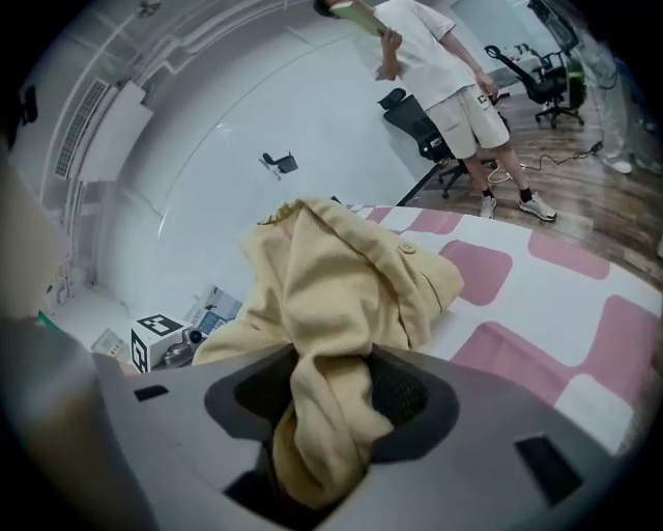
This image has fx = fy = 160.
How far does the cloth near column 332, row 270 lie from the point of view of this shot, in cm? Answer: 10.9 cm
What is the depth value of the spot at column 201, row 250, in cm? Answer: 143.0 cm
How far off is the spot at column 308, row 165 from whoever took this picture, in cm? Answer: 140.4 cm
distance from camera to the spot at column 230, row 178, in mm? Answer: 1272 mm
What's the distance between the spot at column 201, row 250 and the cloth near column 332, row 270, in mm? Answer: 1943 mm
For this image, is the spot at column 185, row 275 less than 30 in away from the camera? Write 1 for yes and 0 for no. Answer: 0
